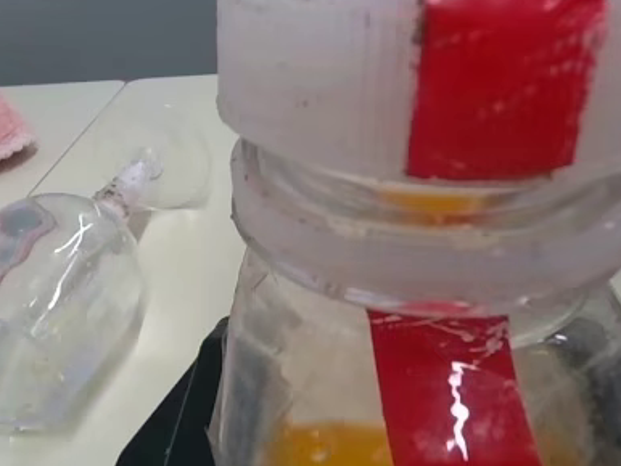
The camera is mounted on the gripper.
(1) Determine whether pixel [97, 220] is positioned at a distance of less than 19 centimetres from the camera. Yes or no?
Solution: No
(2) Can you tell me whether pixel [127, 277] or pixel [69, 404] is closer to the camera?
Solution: Pixel [69, 404]
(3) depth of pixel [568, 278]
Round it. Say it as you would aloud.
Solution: Six centimetres
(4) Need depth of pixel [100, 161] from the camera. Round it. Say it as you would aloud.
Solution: Forty-seven centimetres
